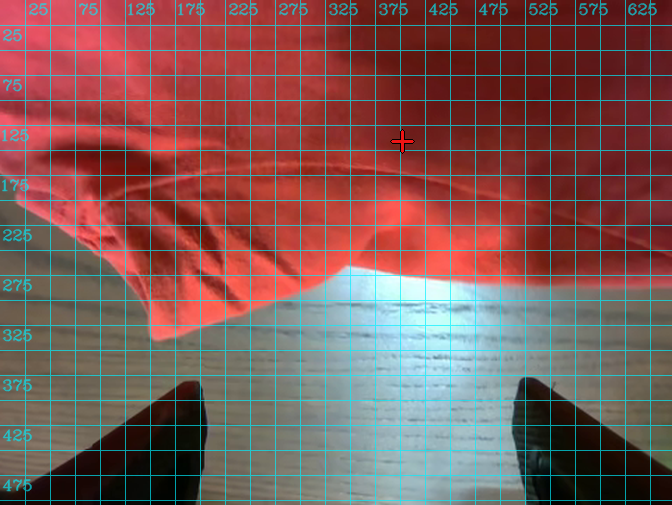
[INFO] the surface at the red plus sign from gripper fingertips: 2.4 in
